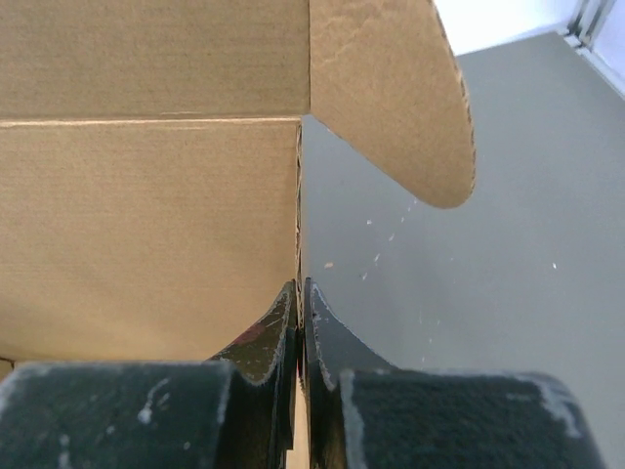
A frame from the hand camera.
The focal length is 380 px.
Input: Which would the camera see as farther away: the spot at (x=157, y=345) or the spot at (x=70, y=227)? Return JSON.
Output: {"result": "spot at (x=157, y=345)"}
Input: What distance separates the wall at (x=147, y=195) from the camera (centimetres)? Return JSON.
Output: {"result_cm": 13.0}
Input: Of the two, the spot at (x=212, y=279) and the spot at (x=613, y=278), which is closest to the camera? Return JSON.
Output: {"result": "spot at (x=212, y=279)"}
